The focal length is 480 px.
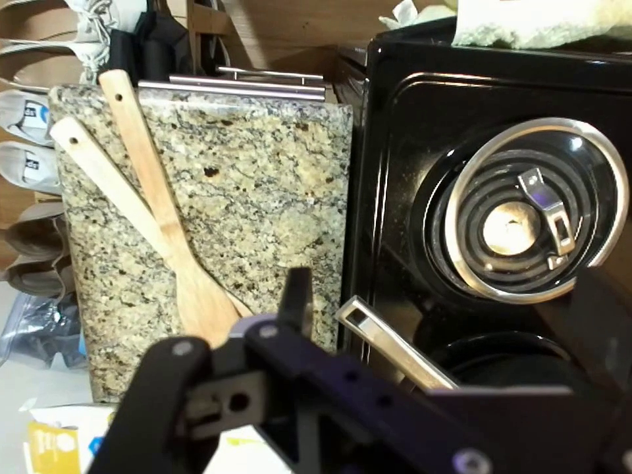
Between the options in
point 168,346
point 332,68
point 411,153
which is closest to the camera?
point 168,346

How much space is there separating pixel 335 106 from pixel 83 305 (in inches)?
13.30

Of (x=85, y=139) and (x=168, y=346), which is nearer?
(x=168, y=346)

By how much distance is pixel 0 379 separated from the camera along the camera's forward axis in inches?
40.19

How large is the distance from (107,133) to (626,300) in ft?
1.488

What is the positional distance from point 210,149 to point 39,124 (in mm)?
511

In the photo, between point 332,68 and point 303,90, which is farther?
point 332,68

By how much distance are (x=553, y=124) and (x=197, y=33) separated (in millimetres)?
716

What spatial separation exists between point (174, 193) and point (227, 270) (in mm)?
95

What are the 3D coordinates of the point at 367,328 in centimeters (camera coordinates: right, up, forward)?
(3.9, -6.8, 35.6)

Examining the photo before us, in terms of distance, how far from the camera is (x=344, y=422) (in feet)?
0.277

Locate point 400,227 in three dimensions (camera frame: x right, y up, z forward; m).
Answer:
(0.079, 0.009, 0.444)

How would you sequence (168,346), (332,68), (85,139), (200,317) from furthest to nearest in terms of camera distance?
(332,68), (200,317), (85,139), (168,346)

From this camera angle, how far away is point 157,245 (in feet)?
1.634

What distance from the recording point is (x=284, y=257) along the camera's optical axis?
51.4 cm

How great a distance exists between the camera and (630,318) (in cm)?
12.1

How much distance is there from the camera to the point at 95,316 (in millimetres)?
539

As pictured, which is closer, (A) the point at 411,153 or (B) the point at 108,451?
(B) the point at 108,451

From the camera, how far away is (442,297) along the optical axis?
47.2 centimetres

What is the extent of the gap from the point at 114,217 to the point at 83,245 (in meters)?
0.047

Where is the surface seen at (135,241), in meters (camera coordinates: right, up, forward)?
(-0.181, -0.004, 0.506)

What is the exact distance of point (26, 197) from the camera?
53.75 inches

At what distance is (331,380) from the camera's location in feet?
0.295
